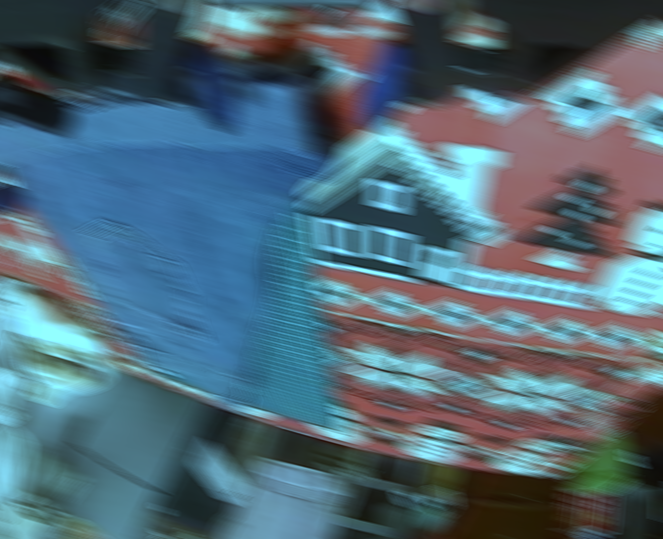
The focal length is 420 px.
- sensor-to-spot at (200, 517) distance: 1451 millimetres.
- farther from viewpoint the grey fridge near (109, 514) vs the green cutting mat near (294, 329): The grey fridge.
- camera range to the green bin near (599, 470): 1205 millimetres.
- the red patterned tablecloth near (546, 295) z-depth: 251 millimetres.
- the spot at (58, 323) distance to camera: 517 millimetres.
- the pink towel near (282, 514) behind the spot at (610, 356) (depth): 778 millimetres.
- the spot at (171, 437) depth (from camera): 1561 millimetres.
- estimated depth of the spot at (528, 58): 73 millimetres.
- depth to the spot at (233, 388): 409 millimetres.
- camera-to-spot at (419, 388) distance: 383 millimetres.
